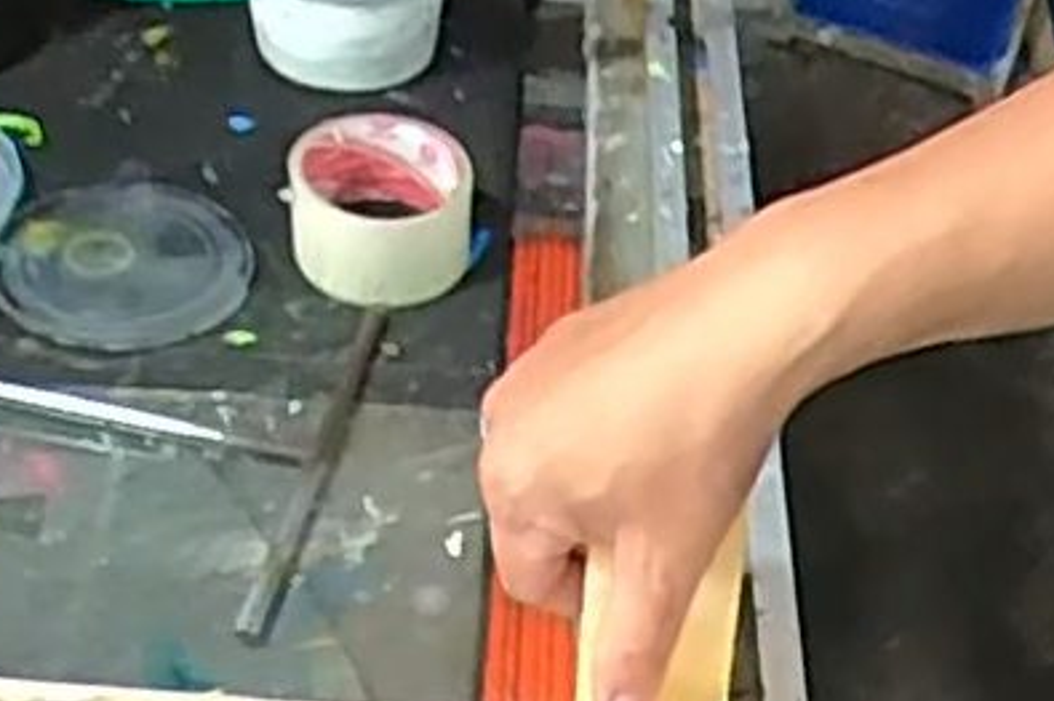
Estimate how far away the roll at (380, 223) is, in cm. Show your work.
Endpoints: (379, 112), (379, 310)
True size ≈ 9.4 cm
Size in pixels = 310 - 112 = 198 px
Focal length ≈ 1660 px
Depth = focal length * true size / size in pixels = 1660 * 9.4 / 198 = 78.8 cm
